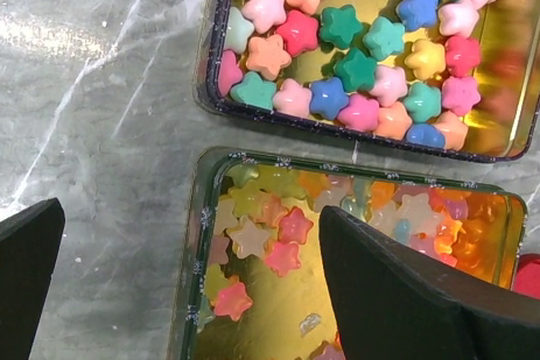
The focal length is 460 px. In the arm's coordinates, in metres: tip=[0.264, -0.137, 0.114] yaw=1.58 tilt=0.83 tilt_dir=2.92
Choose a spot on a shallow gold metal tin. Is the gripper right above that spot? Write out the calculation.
Shallow gold metal tin: at (516, 32)
Where the gripper would land: (150, 178)
Error right in the picture ≈ 0.198 m
Error up in the picture ≈ 0.082 m
Picture right, in the arm's axes = (cos(yaw), sin(yaw)) = (cos(1.58), sin(1.58)) = (-0.009, 1.000)
Picture up, in the arm's axes = (-sin(yaw), cos(yaw)) = (-1.000, -0.009)
Move = error right * picture right + error up * picture up = 0.198 * (-0.009, 1.000) + 0.082 * (-1.000, -0.009) = (-0.084, 0.197) m
Goal = tip + move = (0.264, -0.137) + (-0.084, 0.197) = (0.180, 0.060) m
Distance to move = sqrt((-0.084)^2 + 0.197^2) = 0.214 m
Lined up (within 0.02 m)? 0.214 >= 0.02, so no
